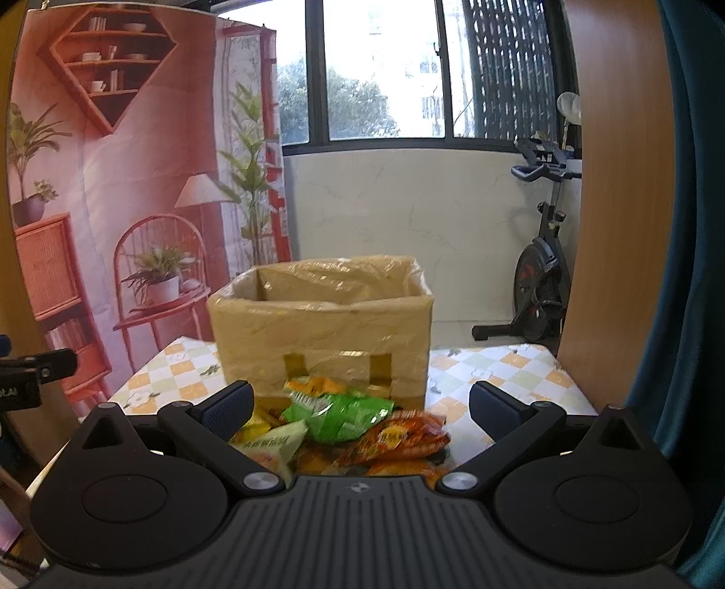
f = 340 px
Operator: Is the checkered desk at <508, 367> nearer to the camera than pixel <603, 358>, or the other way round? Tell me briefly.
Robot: Pixel <603, 358>, by the look of it.
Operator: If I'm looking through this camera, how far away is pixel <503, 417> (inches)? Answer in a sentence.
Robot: It's about 3.8 in away.
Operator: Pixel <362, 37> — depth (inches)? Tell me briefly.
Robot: Estimated at 60.6 in.
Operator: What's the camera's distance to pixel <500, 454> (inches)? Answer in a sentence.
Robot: It's about 2.5 in away.
